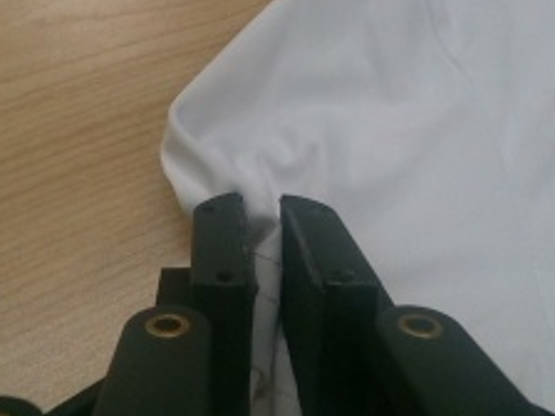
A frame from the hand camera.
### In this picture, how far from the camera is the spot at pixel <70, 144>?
0.124 m

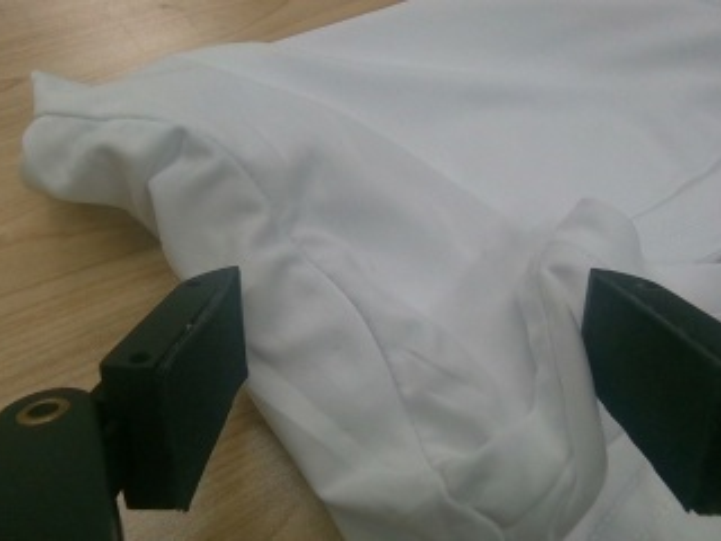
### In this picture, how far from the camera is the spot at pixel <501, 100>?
0.176 m

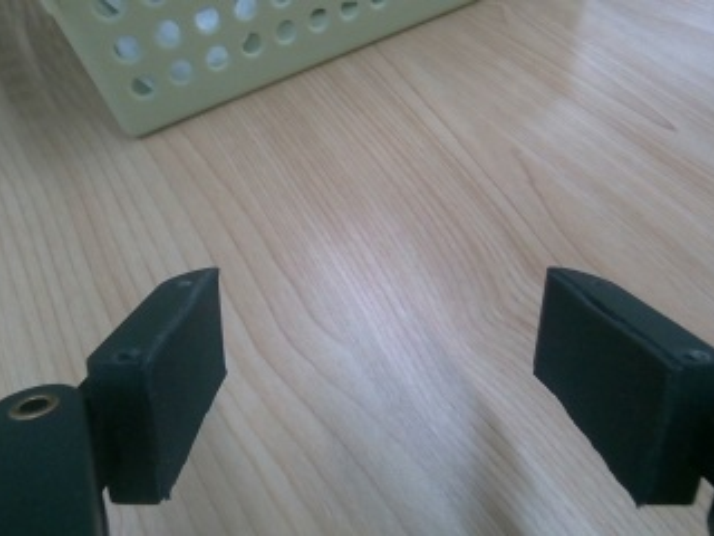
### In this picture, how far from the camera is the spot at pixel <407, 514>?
0.117 m

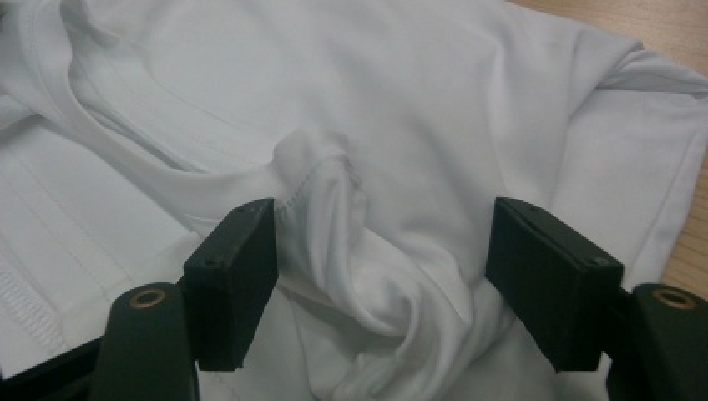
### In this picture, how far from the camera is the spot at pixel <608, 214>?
0.096 m

